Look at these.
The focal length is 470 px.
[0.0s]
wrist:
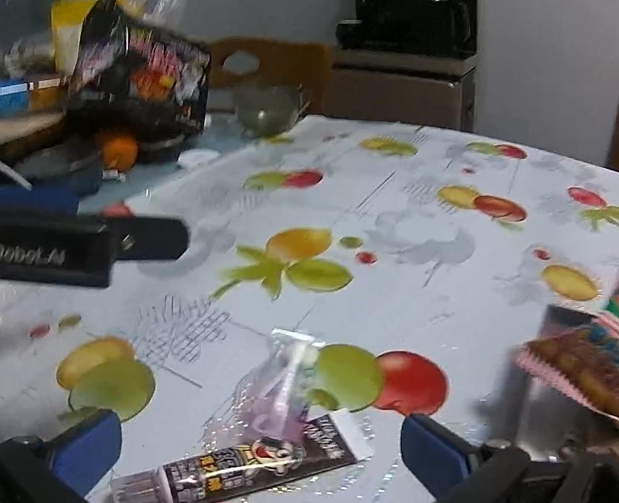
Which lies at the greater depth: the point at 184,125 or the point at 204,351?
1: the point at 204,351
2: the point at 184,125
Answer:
2
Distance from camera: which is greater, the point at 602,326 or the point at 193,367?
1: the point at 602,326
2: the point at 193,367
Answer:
2
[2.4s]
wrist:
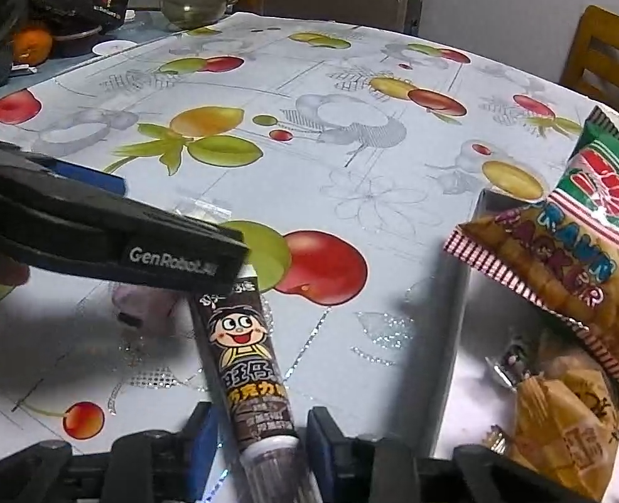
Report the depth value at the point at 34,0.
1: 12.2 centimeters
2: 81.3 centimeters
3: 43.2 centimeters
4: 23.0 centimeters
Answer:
3
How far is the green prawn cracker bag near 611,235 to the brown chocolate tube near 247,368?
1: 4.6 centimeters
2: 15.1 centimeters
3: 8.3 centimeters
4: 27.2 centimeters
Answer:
2
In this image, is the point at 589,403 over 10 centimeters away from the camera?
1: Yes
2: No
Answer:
1
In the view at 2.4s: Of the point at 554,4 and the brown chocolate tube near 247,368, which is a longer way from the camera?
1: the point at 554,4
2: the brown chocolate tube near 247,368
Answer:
1
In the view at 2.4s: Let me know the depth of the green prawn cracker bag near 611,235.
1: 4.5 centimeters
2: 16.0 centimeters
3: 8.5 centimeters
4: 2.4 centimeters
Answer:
2
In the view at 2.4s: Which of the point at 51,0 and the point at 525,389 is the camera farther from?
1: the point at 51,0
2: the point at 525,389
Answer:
1
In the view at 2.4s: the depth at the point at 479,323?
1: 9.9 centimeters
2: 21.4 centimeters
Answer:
2
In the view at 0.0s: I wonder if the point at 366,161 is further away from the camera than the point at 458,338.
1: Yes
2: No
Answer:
1
